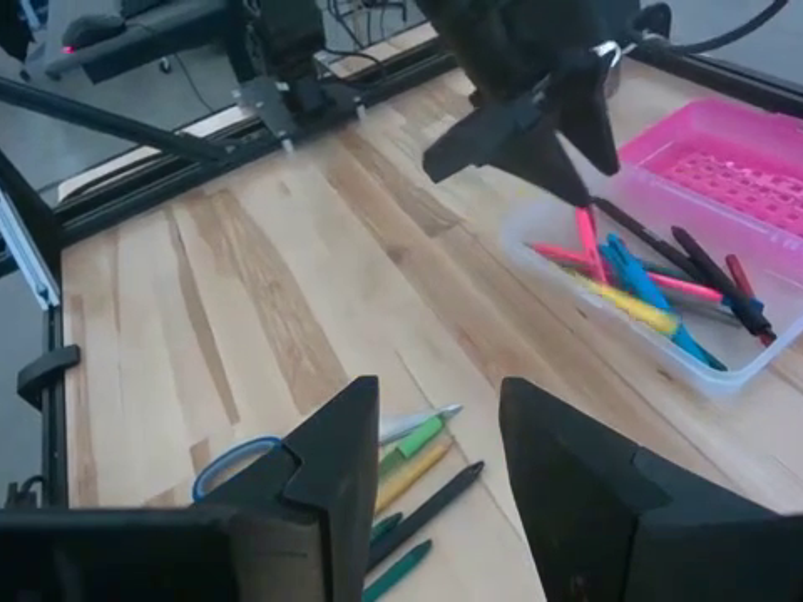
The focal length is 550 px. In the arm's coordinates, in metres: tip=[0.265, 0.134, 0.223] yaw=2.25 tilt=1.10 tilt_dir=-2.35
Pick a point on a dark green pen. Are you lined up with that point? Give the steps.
Dark green pen: pixel (412, 559)
Spot straight below the gripper: below the image
Error right in the image ≈ -0.050 m
Error up in the image ≈ 0.044 m
Image right, in the arm's axes = (cos(yaw), sin(yaw)) = (cos(2.25), sin(2.25)) = (-0.628, 0.778)
Image up, in the arm's axes = (-sin(yaw), cos(yaw)) = (-0.778, -0.628)
Move = error right · image right + error up · image up = -0.050 · (-0.628, 0.778) + 0.044 · (-0.778, -0.628) = (-0.003, -0.067) m
New position = tip + move = (0.265, 0.134) + (-0.003, -0.067) = (0.262, 0.067) m
Distance to move = √((-0.003)² + (-0.067)²) = 0.067 m
Lined up (within 0.02 m)? 0.067 ≥ 0.02, so no
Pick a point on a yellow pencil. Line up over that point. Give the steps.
Yellow pencil: pixel (397, 484)
Spot straight below the gripper: below the image
Error right in the image ≈ -0.059 m
Error up in the image ≈ 0.093 m
Image right, in the arm's axes = (cos(yaw), sin(yaw)) = (cos(2.25), sin(2.25)) = (-0.628, 0.778)
Image up, in the arm's axes = (-sin(yaw), cos(yaw)) = (-0.778, -0.628)
Move = error right · image right + error up · image up = -0.059 · (-0.628, 0.778) + 0.093 · (-0.778, -0.628) = (-0.035, -0.104) m
New position = tip + move = (0.265, 0.134) + (-0.035, -0.104) = (0.230, 0.030) m
Distance to move = √((-0.035)² + (-0.104)²) = 0.110 m
Lined up before the move (within 0.02 m)? 0.110 ≥ 0.02, so no
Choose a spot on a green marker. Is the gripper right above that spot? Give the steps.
Green marker: pixel (427, 432)
Spot straight below the gripper: below the image
Error right in the image ≈ -0.038 m
Error up in the image ≈ 0.128 m
Image right, in the arm's axes = (cos(yaw), sin(yaw)) = (cos(2.25), sin(2.25)) = (-0.628, 0.778)
Image up, in the arm's axes = (-sin(yaw), cos(yaw)) = (-0.778, -0.628)
Move = error right · image right + error up · image up = -0.038 · (-0.628, 0.778) + 0.128 · (-0.778, -0.628) = (-0.076, -0.110) m
New position = tip + move = (0.265, 0.134) + (-0.076, -0.110) = (0.189, 0.024) m
Distance to move = √((-0.076)² + (-0.110)²) = 0.134 m
Lined up (within 0.02 m)? 0.134 ≥ 0.02, so no
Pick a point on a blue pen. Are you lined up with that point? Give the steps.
Blue pen: pixel (628, 268)
Spot straight below the gripper: below the image
Error right in the image ≈ 0.124 m
Error up in the image ≈ 0.235 m
Image right, in the arm's axes = (cos(yaw), sin(yaw)) = (cos(2.25), sin(2.25)) = (-0.628, 0.778)
Image up, in the arm's axes = (-sin(yaw), cos(yaw)) = (-0.778, -0.628)
Move = error right · image right + error up · image up = 0.124 · (-0.628, 0.778) + 0.235 · (-0.778, -0.628) = (-0.261, -0.051) m
New position = tip + move = (0.265, 0.134) + (-0.261, -0.051) = (0.004, 0.083) m
Distance to move = √((-0.261)² + (-0.051)²) = 0.266 m
Lined up (within 0.02 m)? 0.266 ≥ 0.02, so no
